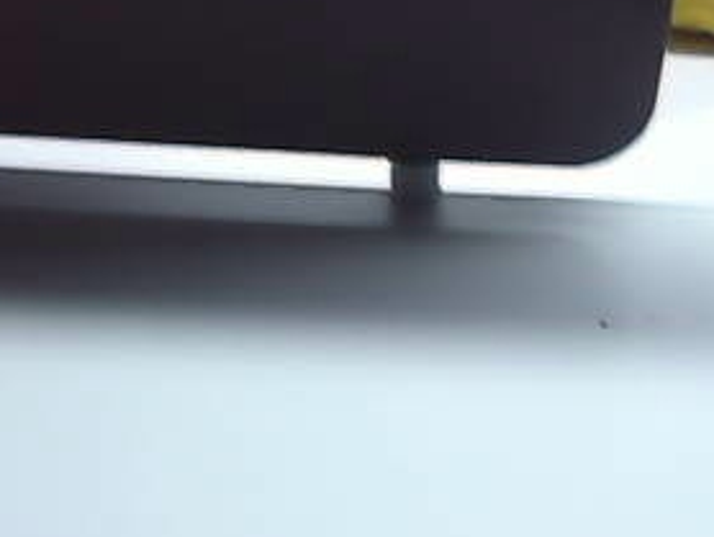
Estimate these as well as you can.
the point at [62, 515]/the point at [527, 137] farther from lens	The point at [527, 137]
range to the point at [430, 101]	49 centimetres
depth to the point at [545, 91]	48 centimetres
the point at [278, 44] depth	48 centimetres
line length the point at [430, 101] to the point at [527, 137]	4 centimetres
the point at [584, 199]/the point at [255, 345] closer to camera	The point at [255, 345]
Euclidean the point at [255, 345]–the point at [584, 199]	18 centimetres
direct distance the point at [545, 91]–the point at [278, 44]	11 centimetres
